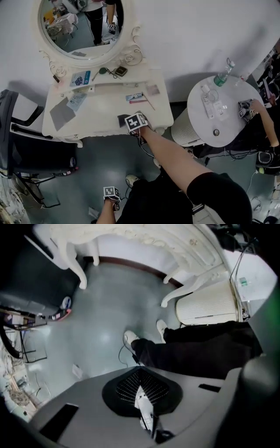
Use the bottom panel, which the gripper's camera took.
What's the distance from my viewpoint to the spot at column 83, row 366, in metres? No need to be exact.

Maybe 0.53 metres.

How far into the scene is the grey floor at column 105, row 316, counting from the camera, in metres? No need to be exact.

I'd say 0.59 metres.

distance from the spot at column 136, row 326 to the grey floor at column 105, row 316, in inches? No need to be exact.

Around 13 inches, point to point.

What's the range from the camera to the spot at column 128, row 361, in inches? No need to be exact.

27 inches, roughly.

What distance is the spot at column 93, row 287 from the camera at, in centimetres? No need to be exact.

The camera is 52 centimetres from the spot at column 93, row 287.

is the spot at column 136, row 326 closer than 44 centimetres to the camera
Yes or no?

no

